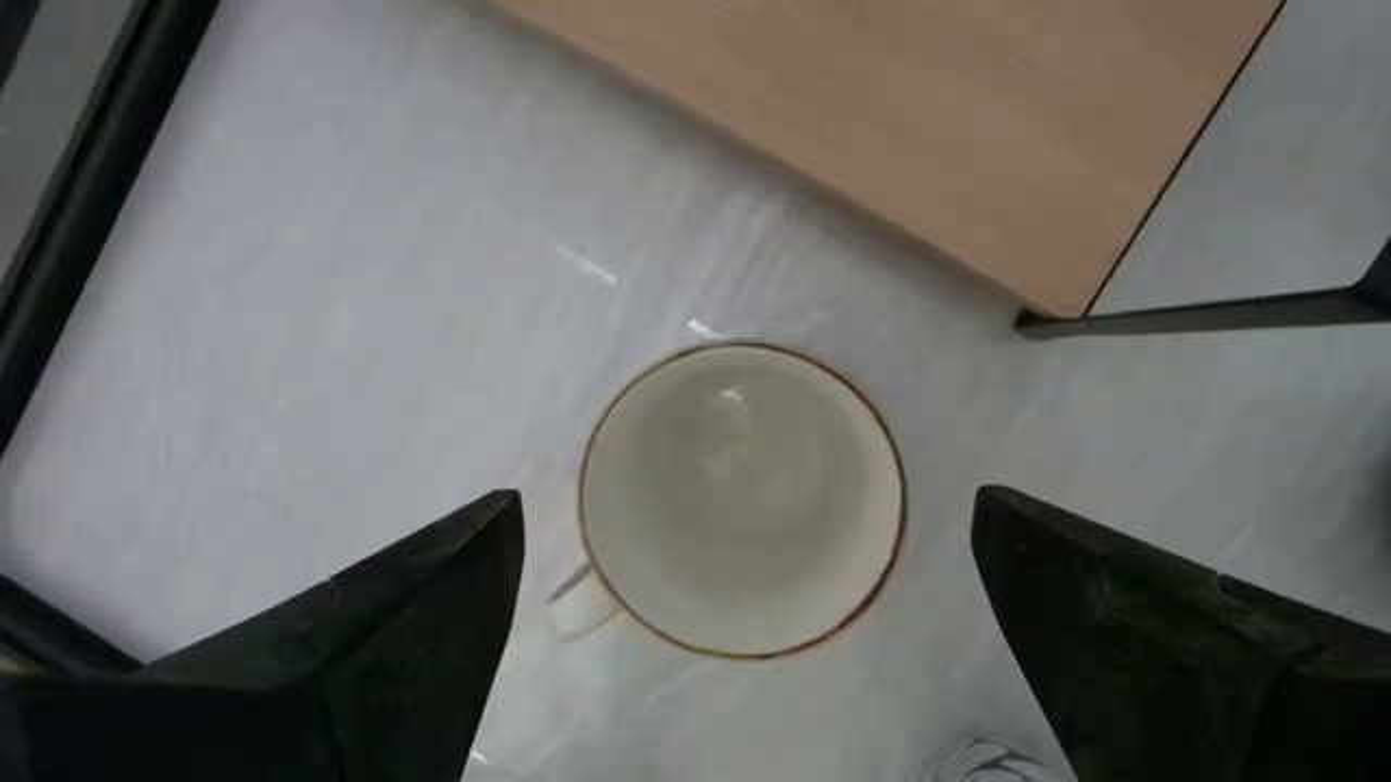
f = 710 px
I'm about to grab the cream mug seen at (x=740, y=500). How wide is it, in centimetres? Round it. About 10 centimetres
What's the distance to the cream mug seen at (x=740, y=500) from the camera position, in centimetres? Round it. About 21 centimetres
